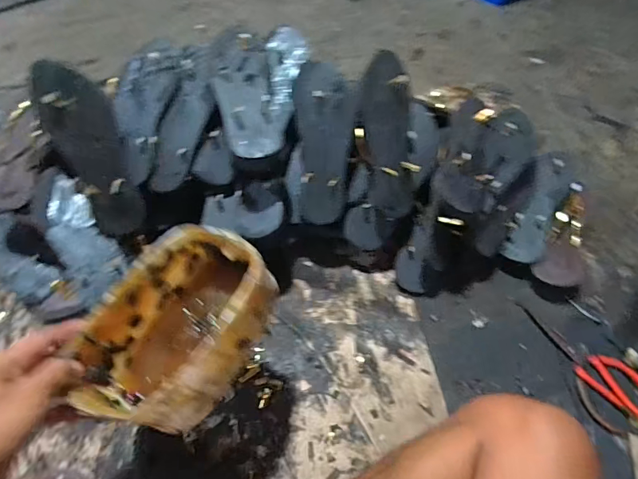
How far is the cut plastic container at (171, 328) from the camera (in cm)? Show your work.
Edge pixels: (232, 231), (107, 419)
Actual span ≈ 23.0 cm
Span in the image = √((232 - 107)² + (419 - 231)²) = 226 px
Focal length ≈ 400 px
Depth = focal length · actual span / span in the image = 400 · 23.0 / 226 = 40.7 cm
